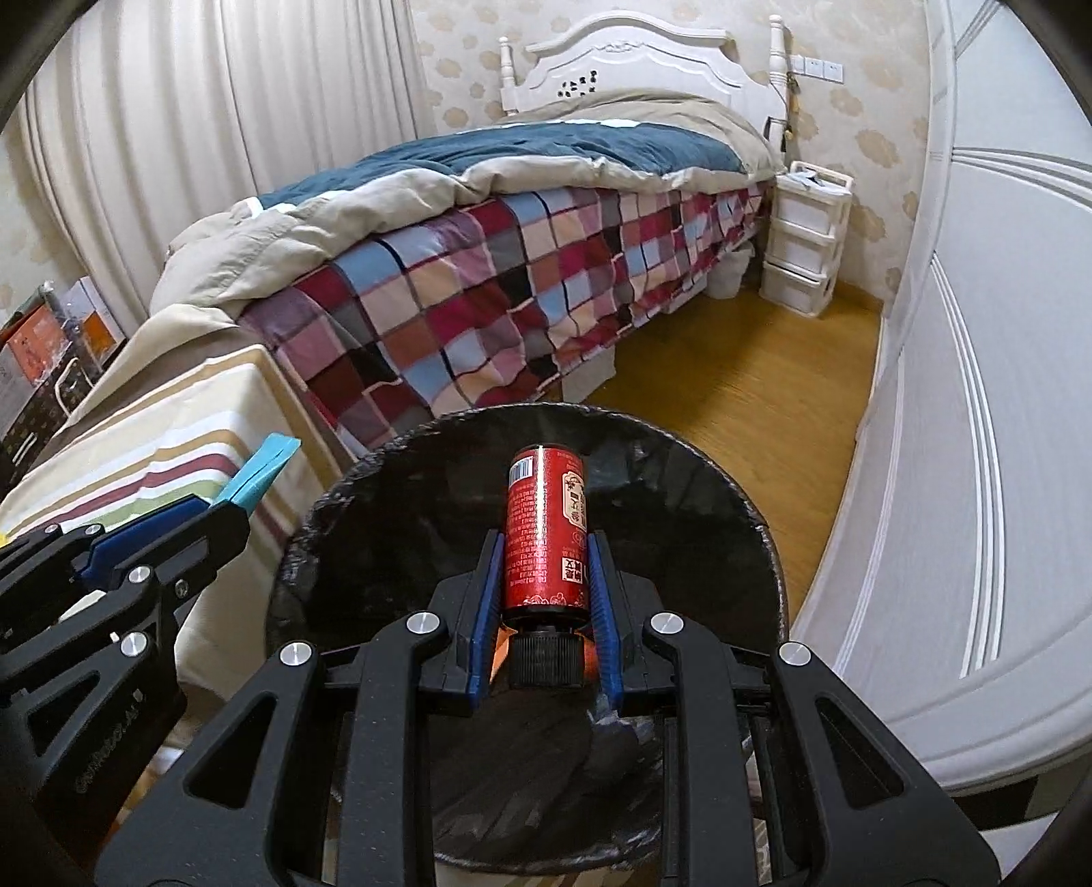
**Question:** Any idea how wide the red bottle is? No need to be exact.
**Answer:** ~2 cm

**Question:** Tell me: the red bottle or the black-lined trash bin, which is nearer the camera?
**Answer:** the red bottle

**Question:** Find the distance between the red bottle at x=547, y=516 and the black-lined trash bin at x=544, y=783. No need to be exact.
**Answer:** ~19 cm

